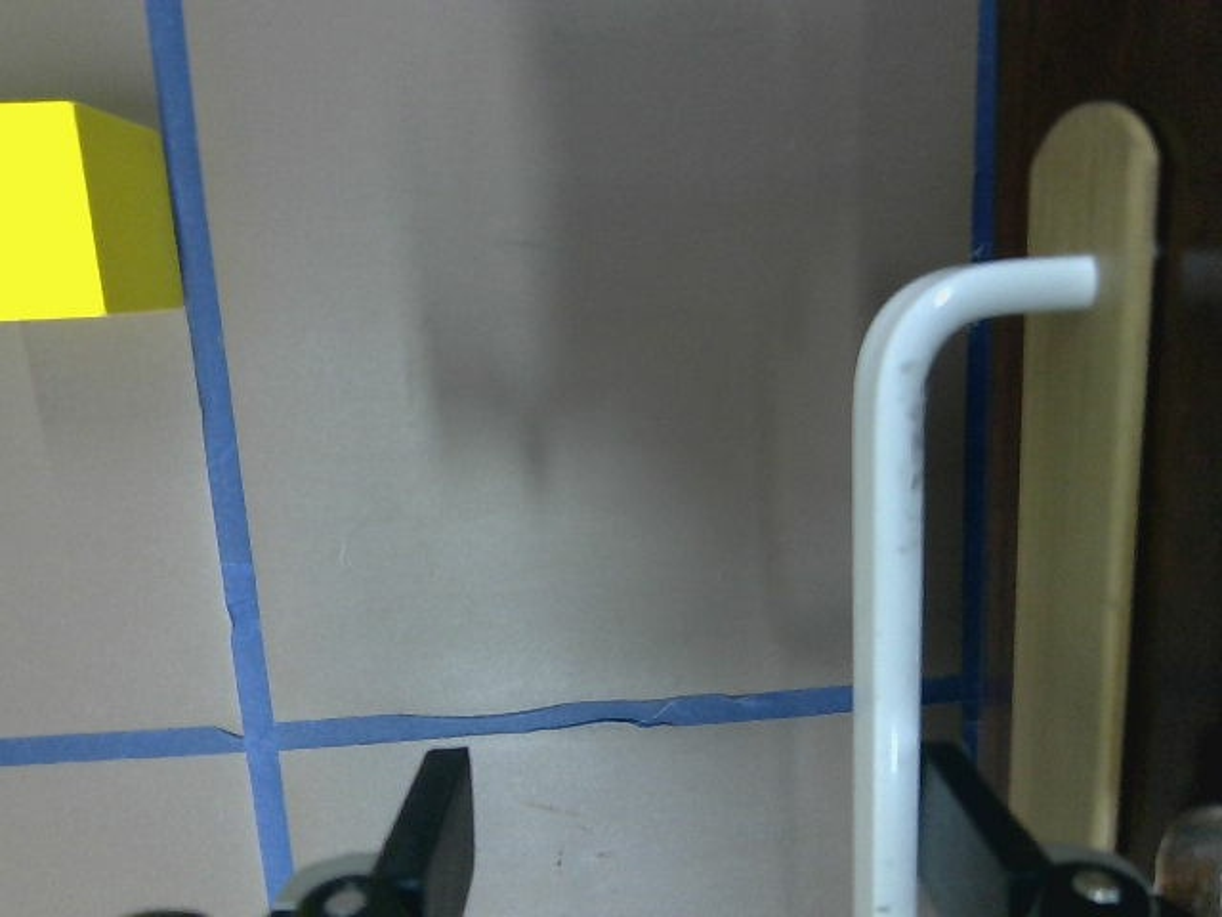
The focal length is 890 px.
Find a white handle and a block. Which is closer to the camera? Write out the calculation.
White handle: at (951, 297), depth ≈ 16.1 cm
Block: at (86, 224), depth ≈ 21.3 cm
Compare the depths: 16.1 < 21.3
Answer: white handle
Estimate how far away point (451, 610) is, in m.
0.289
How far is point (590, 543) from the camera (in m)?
0.288
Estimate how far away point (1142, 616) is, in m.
0.166
